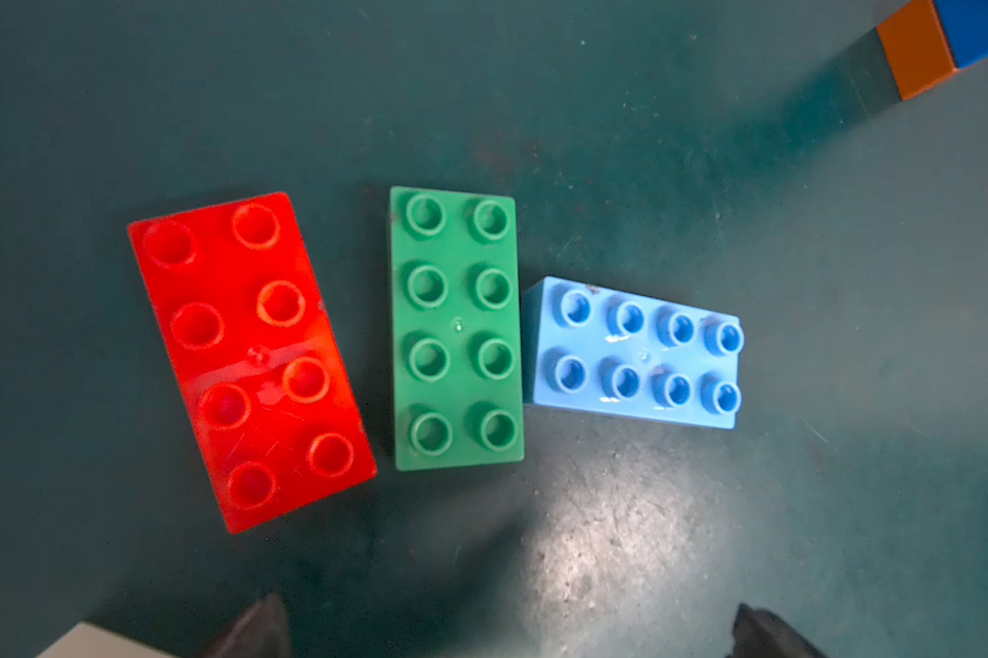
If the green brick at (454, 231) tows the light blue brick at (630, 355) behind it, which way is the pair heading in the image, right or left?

Left.

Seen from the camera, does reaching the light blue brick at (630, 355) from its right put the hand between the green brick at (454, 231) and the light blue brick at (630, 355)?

No.

